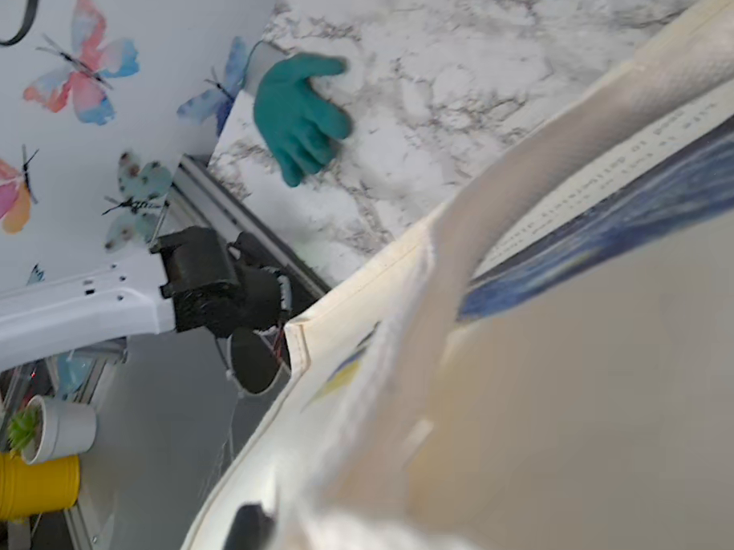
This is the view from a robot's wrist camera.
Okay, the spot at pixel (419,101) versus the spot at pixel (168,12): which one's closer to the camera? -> the spot at pixel (419,101)
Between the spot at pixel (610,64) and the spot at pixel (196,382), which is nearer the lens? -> the spot at pixel (610,64)
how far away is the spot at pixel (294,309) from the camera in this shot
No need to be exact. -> 58 cm
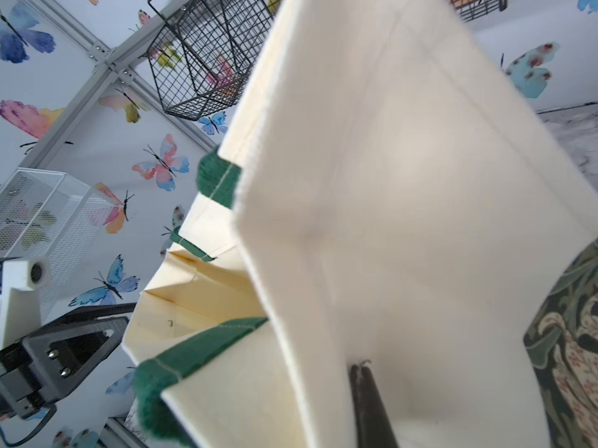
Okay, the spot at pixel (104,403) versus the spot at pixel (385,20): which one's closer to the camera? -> the spot at pixel (385,20)
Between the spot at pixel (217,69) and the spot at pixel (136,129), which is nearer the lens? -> the spot at pixel (217,69)
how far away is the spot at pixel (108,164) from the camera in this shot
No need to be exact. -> 78 cm
